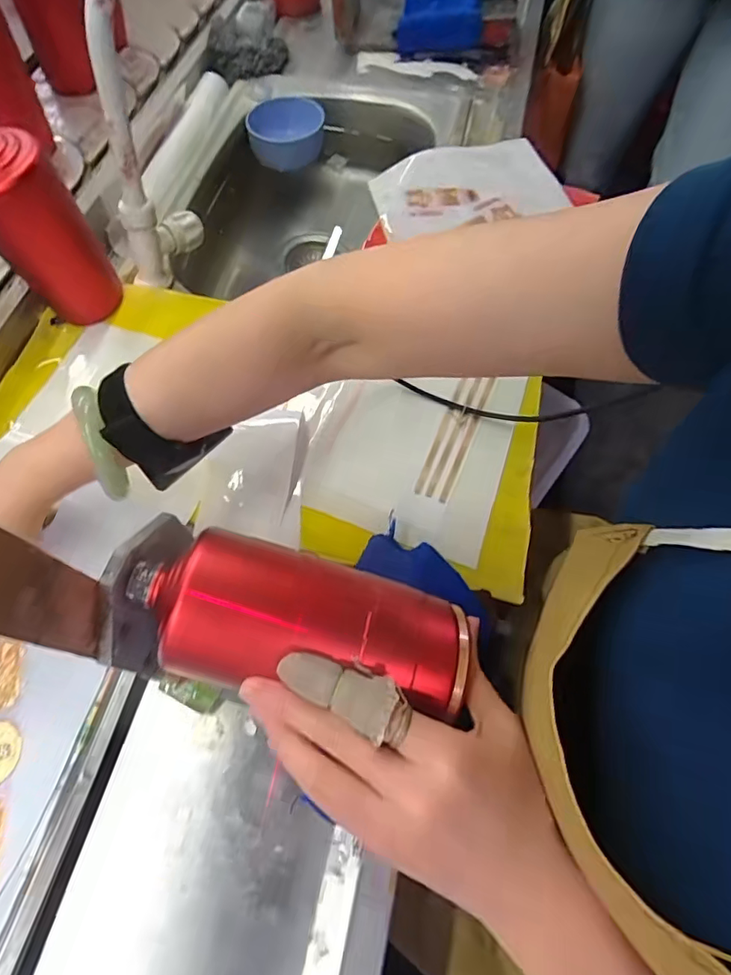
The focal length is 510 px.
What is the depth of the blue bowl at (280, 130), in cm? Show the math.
Edges: (246, 133), (323, 133)
Actual span ≈ 11.6 cm
Apparent span = 323 - 246 = 77 px
Depth = focal length * actual span / apparent span = 510 * 11.6 / 77 = 76.8 cm
